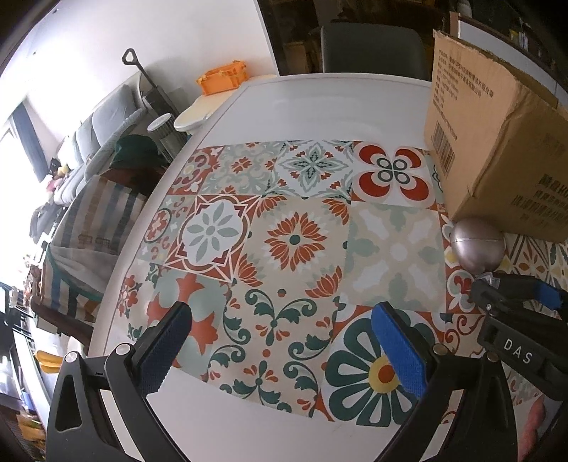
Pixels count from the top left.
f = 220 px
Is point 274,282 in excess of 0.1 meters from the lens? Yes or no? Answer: yes
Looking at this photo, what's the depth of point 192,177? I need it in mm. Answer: 280 millimeters or so.
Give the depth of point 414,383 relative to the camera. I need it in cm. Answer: 5.7 centimeters.
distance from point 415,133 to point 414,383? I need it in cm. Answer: Roughly 30.1 centimeters.
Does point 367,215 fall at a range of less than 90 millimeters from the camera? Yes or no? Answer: no
